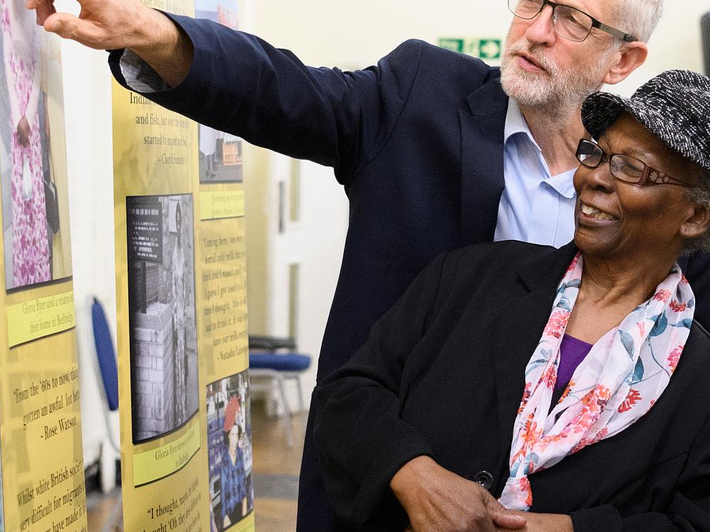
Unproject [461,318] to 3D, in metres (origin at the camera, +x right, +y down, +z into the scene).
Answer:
(0.15, 0.07, 1.89)

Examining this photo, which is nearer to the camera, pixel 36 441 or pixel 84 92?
pixel 36 441

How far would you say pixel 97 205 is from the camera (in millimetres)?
6491

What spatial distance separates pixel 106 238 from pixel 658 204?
5.03 meters

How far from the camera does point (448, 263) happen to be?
6.53 ft

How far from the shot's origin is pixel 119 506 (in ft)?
21.0

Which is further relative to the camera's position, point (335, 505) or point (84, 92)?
point (84, 92)

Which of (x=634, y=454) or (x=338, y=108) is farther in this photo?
(x=338, y=108)

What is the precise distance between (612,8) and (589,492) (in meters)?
0.86

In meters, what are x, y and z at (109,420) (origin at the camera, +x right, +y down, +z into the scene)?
(-1.14, 0.73, 6.46)

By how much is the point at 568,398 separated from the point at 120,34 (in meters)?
0.73

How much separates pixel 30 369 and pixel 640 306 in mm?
798

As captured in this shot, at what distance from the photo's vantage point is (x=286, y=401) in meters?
8.12

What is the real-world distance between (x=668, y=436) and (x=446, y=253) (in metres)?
0.46

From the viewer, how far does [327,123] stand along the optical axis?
2.14 meters

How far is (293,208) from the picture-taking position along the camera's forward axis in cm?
940

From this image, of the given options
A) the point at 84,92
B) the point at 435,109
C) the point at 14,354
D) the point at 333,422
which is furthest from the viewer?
the point at 84,92

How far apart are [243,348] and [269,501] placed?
4165 mm

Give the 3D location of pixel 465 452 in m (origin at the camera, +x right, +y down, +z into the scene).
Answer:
(0.15, 0.25, 1.78)

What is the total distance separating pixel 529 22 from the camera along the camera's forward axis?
219 cm

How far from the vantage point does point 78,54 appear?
241 inches

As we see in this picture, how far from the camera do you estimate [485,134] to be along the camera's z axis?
2183 millimetres

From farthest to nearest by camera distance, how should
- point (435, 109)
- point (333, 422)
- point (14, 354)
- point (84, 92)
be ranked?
point (84, 92), point (435, 109), point (333, 422), point (14, 354)
